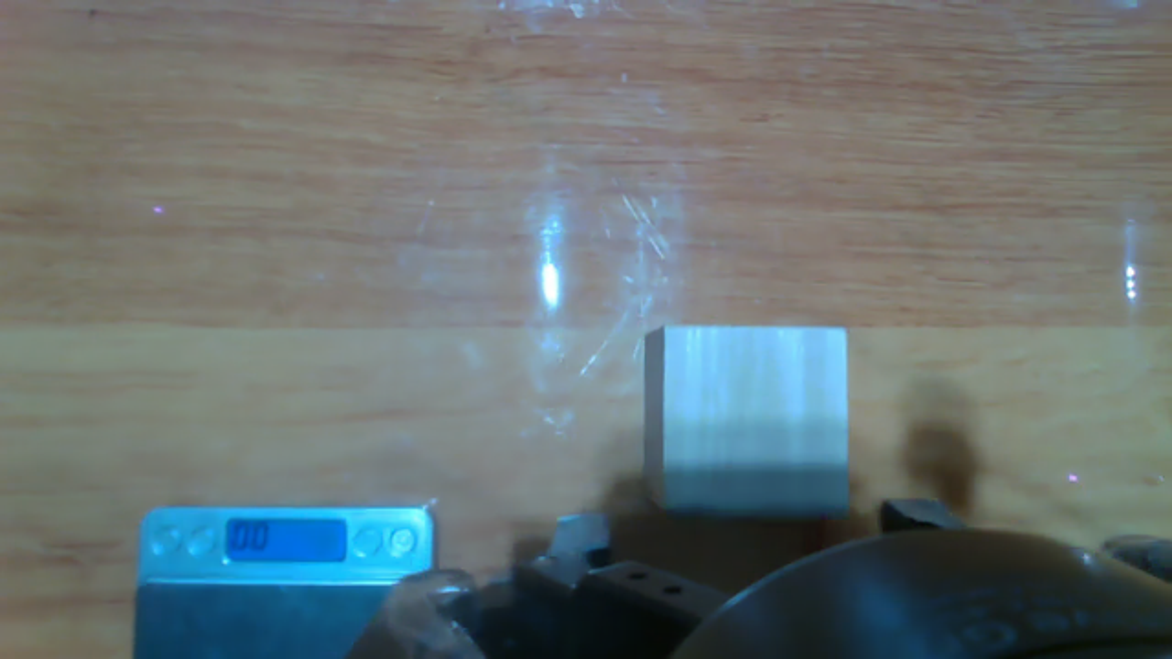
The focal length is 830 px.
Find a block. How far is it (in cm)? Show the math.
Pixel: (746, 410)
Endpoints: (747, 328), (747, 515)
Size in the image = 515 - 328 = 187 px
Actual size ≈ 5.9 cm
Distance from the camera = focal length · actual size / size in the image = 830 · 5.9 / 187 = 26.2 cm
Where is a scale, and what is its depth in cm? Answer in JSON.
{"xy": [266, 579], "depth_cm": 30.1}
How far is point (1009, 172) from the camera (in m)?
0.327
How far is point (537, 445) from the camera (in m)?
0.318
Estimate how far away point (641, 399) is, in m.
0.319
